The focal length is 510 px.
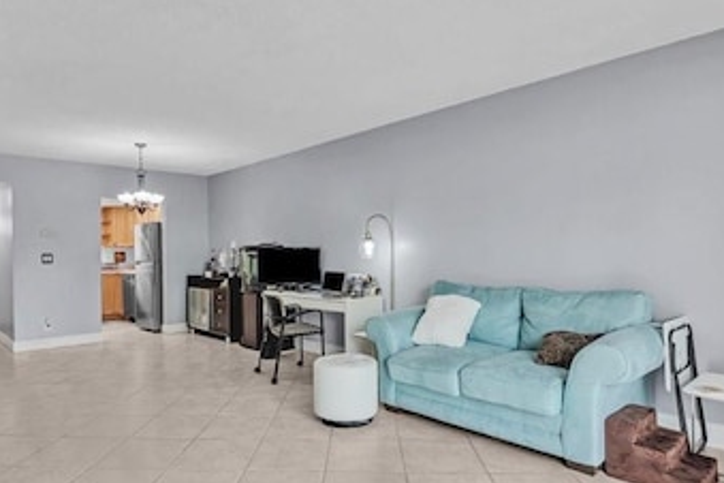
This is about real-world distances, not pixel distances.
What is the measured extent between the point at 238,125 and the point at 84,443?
9.96ft

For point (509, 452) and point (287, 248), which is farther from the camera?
point (287, 248)

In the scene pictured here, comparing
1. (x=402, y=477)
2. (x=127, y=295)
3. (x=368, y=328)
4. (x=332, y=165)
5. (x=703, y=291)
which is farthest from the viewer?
(x=127, y=295)

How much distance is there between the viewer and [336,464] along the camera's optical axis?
9.39ft

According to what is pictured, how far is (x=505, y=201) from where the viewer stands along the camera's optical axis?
4.26 meters

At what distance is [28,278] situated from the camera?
6145 mm

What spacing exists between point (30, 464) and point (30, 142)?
392 cm

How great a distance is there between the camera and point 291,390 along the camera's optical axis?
14.5 feet

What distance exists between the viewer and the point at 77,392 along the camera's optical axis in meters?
4.29

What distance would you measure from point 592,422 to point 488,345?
1177 millimetres

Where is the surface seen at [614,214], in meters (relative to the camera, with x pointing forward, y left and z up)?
(3.65, -1.74, 0.18)

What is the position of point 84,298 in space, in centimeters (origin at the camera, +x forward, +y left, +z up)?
(661, 375, -77)

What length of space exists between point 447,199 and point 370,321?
4.60 feet

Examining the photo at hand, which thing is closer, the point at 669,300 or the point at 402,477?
the point at 402,477

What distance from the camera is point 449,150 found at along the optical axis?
4666 mm

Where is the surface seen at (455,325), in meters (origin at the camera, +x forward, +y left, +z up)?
(3.89, -0.70, -0.65)

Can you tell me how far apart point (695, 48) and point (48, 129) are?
5390 mm

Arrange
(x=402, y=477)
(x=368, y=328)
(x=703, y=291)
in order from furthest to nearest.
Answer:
(x=368, y=328) > (x=703, y=291) > (x=402, y=477)

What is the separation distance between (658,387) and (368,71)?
9.42 ft

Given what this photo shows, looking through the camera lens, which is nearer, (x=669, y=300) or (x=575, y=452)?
(x=575, y=452)

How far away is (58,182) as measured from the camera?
6.49 m

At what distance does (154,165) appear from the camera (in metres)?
6.99

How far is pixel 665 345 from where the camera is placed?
9.98ft
